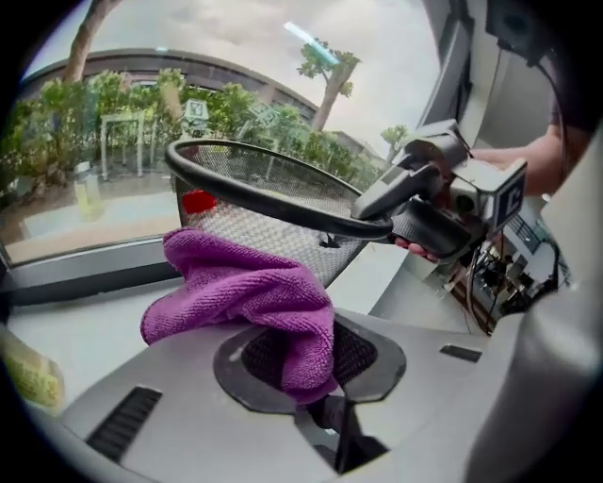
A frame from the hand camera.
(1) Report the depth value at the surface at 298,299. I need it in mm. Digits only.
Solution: 80
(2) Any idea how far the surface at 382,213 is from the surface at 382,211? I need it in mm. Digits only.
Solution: 3
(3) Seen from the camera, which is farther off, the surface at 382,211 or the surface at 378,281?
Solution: surface at 378,281
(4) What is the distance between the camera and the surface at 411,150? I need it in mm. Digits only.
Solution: 114
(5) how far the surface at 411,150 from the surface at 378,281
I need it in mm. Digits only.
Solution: 530
